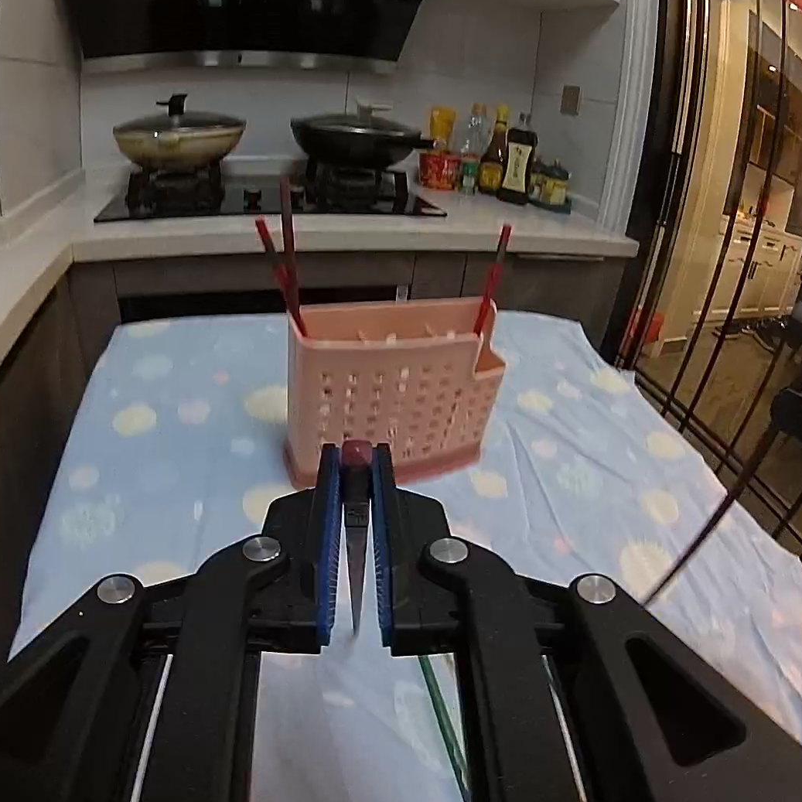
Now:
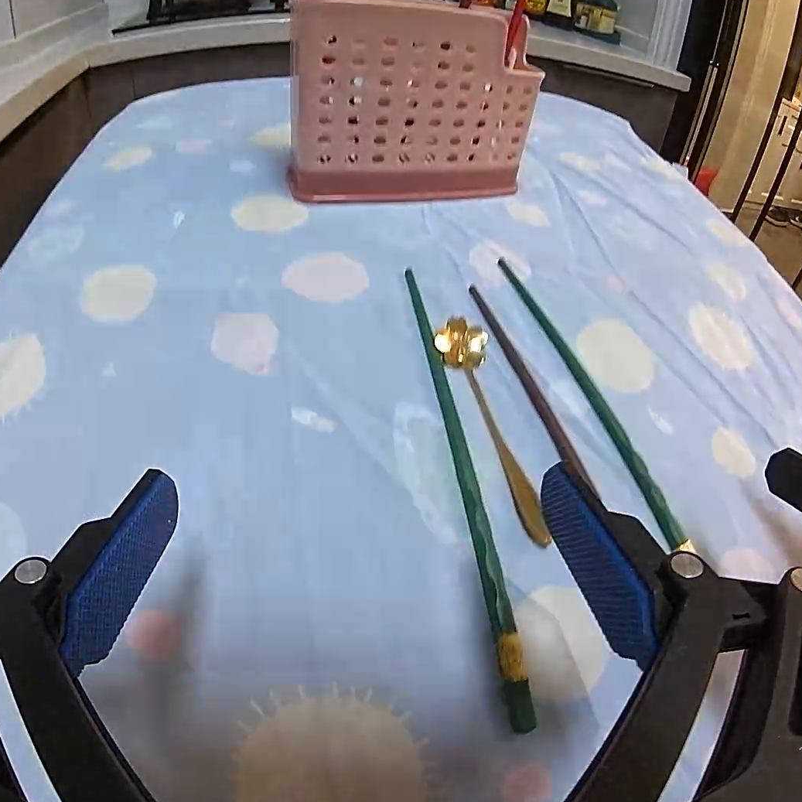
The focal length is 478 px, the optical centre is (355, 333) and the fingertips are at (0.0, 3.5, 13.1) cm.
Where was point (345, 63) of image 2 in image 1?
[340, 393]
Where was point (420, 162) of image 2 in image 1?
[400, 456]
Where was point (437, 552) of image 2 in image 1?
[429, 776]
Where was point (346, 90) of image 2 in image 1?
[341, 413]
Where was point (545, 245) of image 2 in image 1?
[504, 517]
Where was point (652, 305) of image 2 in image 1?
[590, 558]
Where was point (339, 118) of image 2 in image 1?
[334, 433]
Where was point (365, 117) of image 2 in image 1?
[357, 431]
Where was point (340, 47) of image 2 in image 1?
[336, 381]
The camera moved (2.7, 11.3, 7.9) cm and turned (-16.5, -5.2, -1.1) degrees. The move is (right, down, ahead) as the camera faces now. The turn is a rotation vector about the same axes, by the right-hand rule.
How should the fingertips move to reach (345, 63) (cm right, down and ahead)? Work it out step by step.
In image 1: (340, 393)
Lens distortion: too large to triangulate
Estimated depth: about 26.5 cm
Right of the camera: about -0.6 cm
Down from the camera: about -16.9 cm
Offset = (right, down, depth) - fingertips = (-0.6, -16.9, 26.5) - (0.0, 3.5, 13.1) = (-0.6, -20.4, 13.4) cm
Between the fingers? no
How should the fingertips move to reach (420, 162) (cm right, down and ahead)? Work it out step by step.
In image 1: (400, 456)
Lens distortion: too large to triangulate
Estimated depth: about 32.6 cm
Right of the camera: about 4.7 cm
Down from the camera: about -12.3 cm
Offset = (right, down, depth) - fingertips = (4.7, -12.3, 32.6) - (0.0, 3.5, 13.1) = (4.7, -15.8, 19.5) cm
Between the fingers? no
